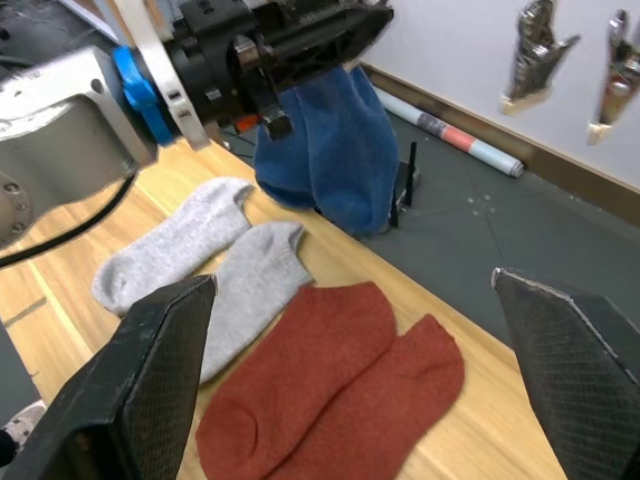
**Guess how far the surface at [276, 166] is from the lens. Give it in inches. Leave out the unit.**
15.3

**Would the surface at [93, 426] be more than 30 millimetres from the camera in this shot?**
Yes.

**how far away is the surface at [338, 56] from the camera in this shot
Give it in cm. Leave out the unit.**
22.0

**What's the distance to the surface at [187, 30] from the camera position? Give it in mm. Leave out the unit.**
196

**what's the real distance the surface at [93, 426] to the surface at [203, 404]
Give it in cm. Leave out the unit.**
31.5

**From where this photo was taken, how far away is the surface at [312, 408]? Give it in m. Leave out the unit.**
0.319

